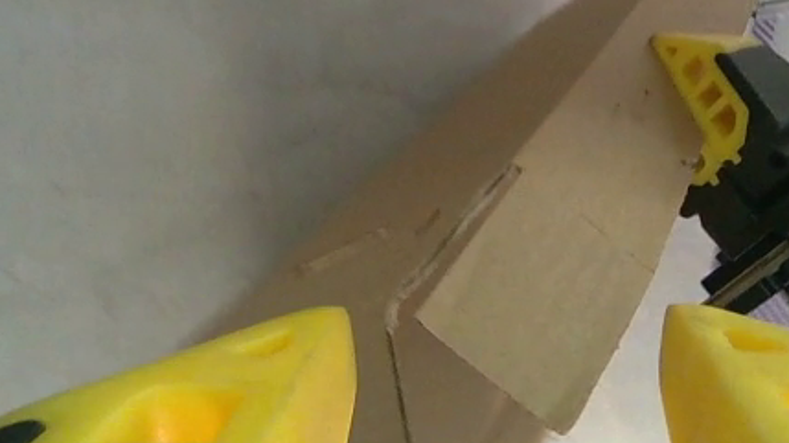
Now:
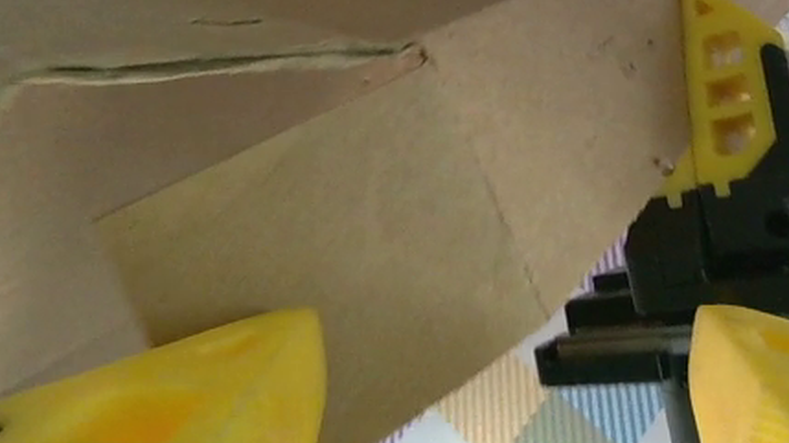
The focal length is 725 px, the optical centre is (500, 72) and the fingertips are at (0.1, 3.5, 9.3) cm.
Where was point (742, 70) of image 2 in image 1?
[711, 78]
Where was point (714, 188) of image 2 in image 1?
[731, 160]
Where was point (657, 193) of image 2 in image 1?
[696, 181]
